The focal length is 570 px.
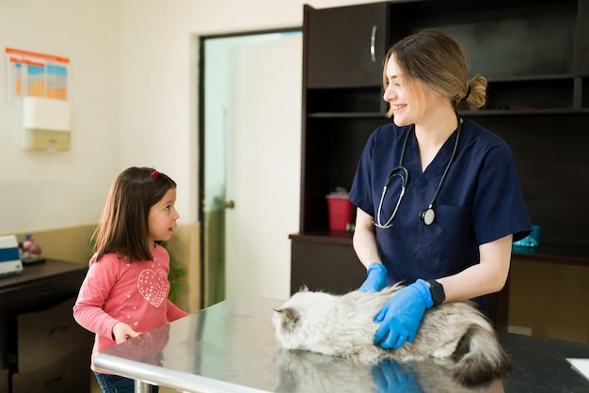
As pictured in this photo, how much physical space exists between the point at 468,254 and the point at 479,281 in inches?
8.3

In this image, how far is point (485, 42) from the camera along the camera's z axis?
2746 mm

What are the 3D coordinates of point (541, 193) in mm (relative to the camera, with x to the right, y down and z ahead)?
(1151, -15, 2674)

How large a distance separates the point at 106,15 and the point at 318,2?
1.34m

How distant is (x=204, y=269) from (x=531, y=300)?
1.87m

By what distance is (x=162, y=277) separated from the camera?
1.67m

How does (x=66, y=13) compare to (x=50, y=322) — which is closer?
(x=50, y=322)

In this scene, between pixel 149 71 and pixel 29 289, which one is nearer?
pixel 29 289

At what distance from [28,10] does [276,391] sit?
2658 mm

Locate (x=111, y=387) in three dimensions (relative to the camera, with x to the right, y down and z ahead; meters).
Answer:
(-0.47, 0.49, 1.48)

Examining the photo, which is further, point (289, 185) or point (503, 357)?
point (289, 185)

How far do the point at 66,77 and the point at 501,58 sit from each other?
89.3 inches

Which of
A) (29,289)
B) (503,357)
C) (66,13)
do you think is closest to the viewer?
(503,357)

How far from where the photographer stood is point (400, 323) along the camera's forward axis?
1.13m

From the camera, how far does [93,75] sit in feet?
11.0

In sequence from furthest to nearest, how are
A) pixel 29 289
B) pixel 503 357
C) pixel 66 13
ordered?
pixel 66 13 → pixel 29 289 → pixel 503 357

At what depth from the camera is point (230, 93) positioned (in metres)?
3.43

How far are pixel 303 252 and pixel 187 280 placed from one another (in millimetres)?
1053

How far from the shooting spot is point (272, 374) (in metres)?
1.09

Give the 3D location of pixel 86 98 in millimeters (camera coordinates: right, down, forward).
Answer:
(-1197, -565, 3295)

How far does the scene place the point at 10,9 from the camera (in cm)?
283

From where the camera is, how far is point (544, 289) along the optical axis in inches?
108

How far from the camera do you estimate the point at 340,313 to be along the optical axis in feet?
3.84
